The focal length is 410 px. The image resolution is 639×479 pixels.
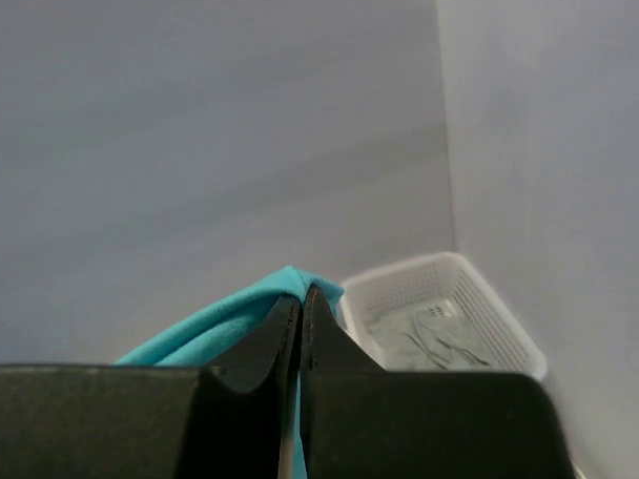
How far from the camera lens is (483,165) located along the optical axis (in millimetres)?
632

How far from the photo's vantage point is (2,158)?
62.8 cm

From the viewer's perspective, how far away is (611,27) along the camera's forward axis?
13.41 inches

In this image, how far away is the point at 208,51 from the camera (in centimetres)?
60.9

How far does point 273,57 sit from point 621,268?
0.530 meters

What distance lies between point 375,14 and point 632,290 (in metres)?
0.502

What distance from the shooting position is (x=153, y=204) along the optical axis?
0.707 metres

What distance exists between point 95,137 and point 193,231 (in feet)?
0.709

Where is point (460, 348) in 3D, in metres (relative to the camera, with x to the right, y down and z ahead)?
(0.257, 0.198, 0.741)

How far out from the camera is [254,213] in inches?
29.50

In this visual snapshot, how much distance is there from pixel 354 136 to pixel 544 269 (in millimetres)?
365

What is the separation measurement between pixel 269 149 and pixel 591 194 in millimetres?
469

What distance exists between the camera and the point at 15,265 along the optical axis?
2.345 feet

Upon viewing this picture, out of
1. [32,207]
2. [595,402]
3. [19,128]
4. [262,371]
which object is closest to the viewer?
[262,371]

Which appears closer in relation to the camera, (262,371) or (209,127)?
(262,371)

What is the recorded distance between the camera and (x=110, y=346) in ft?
2.741

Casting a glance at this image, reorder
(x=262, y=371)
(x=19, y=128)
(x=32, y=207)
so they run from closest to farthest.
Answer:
(x=262, y=371) < (x=19, y=128) < (x=32, y=207)

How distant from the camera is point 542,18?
415mm

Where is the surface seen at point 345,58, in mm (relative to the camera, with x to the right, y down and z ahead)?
(40, -282, 647)

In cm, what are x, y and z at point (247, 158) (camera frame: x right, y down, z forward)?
(-12.1, -13.7, 69.7)

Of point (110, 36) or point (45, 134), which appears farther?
point (45, 134)

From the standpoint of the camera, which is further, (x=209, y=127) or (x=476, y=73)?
(x=209, y=127)

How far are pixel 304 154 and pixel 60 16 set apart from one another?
0.389 m
